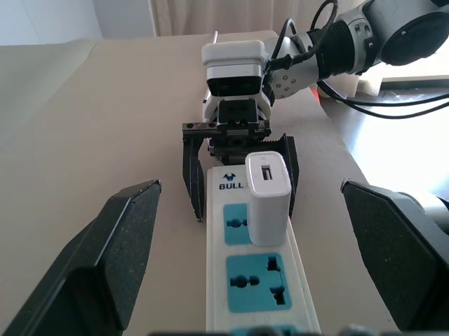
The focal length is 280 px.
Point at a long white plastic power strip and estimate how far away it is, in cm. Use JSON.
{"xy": [226, 181], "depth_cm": 23.0}
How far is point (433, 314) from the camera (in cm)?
6.2
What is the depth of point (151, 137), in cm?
35.1
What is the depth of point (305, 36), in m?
0.308
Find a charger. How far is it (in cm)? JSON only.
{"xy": [267, 173], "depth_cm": 16.7}
